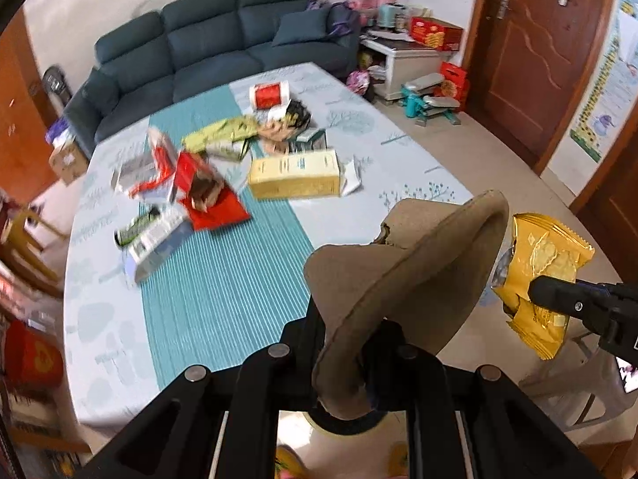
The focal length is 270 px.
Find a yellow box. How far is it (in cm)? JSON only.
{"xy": [294, 173], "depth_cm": 32.7}
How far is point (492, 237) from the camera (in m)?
0.104
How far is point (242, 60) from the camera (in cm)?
141.8
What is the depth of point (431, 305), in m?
0.131
